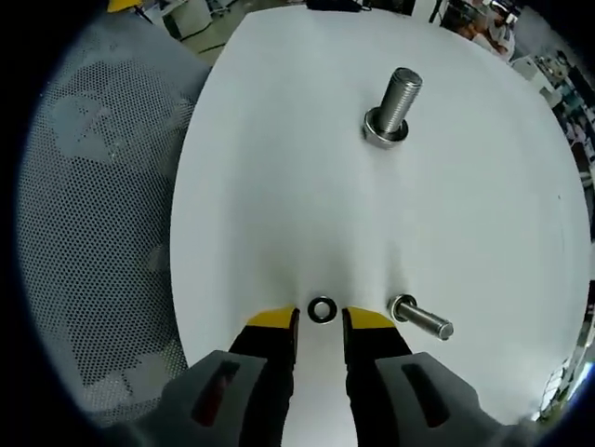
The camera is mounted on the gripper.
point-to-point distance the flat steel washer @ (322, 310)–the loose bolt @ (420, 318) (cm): 7
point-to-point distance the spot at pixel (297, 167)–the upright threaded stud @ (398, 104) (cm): 9
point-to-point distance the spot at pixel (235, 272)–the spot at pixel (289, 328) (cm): 7
